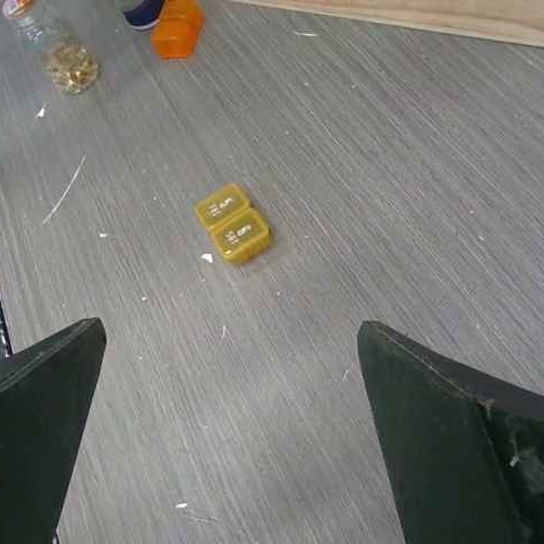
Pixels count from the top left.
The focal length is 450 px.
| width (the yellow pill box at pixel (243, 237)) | 4 centimetres. |
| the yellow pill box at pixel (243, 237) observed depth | 34 centimetres. |
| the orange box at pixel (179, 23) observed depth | 45 centimetres. |
